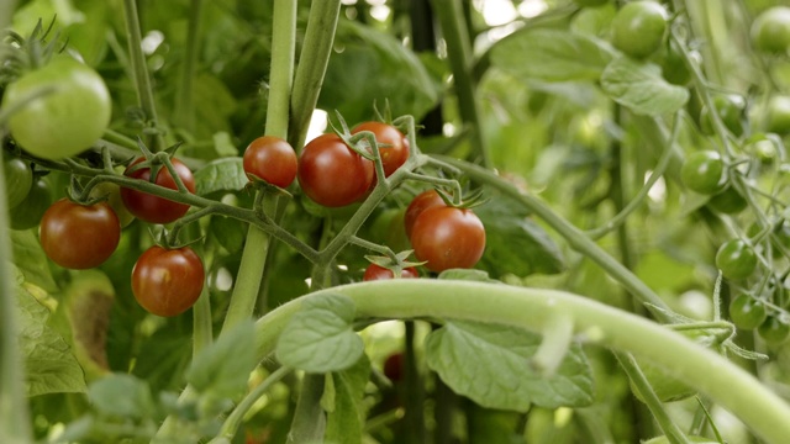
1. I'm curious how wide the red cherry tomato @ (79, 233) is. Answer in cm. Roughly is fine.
3
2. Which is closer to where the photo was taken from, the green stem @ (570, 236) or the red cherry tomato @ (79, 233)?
red cherry tomato
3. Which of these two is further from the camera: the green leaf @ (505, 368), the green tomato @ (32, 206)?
green tomato
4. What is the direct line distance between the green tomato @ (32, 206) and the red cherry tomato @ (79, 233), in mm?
39
